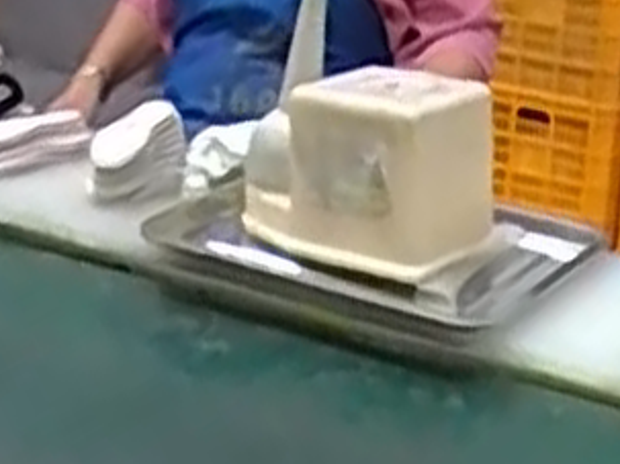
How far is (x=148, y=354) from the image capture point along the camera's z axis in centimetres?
136.4

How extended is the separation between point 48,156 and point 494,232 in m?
0.54

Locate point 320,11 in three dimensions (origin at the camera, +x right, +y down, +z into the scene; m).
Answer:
(0.010, -0.210, 1.461)

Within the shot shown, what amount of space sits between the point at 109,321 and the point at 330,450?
303 mm

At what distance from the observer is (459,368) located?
135.2 cm

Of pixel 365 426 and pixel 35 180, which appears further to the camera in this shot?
pixel 35 180

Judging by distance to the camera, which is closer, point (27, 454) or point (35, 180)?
point (27, 454)

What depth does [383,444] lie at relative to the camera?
4.042 ft

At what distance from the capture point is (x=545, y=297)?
139.5 cm

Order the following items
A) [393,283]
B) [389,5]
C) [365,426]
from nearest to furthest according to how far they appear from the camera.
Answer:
[365,426]
[393,283]
[389,5]

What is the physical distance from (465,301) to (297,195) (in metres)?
0.19

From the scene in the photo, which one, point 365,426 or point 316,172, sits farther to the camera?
point 316,172

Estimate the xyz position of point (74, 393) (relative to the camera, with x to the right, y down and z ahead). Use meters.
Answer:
(-0.185, 0.128, 1.217)

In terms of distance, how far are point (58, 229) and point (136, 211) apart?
83 mm

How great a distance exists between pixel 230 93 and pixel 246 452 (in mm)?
878

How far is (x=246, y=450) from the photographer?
1.19 metres

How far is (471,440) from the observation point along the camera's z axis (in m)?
1.23

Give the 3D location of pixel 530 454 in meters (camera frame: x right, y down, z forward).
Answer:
(0.179, 0.181, 1.218)

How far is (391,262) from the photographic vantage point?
138.4cm

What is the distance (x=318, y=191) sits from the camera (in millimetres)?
1419

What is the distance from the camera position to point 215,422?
123.5cm

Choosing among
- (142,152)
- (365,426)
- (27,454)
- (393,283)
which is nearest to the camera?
(27,454)

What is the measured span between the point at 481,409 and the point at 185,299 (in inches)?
13.60
